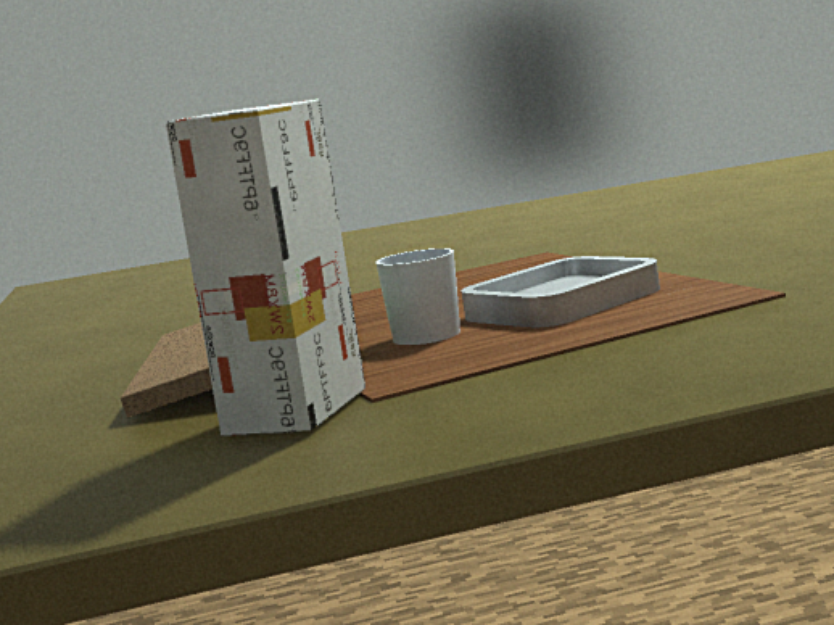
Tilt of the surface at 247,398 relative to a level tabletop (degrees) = 90
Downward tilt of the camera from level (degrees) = 11
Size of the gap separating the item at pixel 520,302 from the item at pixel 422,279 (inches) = 0.6
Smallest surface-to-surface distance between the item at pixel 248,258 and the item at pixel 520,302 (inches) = 5.3
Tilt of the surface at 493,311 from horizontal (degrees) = 90
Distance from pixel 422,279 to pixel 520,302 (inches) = 2.5
